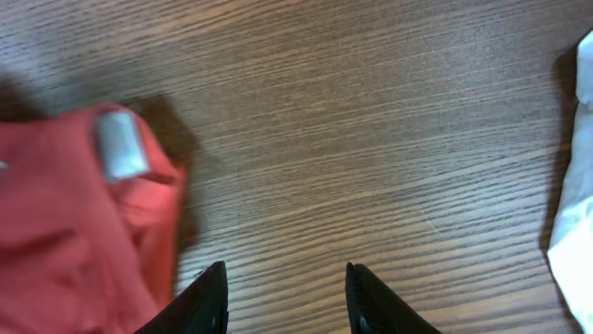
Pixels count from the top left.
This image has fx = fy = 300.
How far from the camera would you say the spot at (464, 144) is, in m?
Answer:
The spot at (464, 144) has a depth from the camera of 0.187 metres.
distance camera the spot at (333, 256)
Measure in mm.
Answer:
From the viewpoint of this photo, the spot at (333, 256) is 207 millimetres away.
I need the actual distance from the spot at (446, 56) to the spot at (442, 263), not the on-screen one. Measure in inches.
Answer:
The straight-line distance between the spot at (446, 56) and the spot at (442, 263) is 5.4 inches.
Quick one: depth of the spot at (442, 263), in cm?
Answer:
Seen from the camera, the spot at (442, 263) lies at a depth of 21.0 centimetres.
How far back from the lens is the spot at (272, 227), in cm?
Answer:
The estimated depth of the spot at (272, 227) from the camera is 20.0 centimetres.
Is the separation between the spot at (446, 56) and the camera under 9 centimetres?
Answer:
No
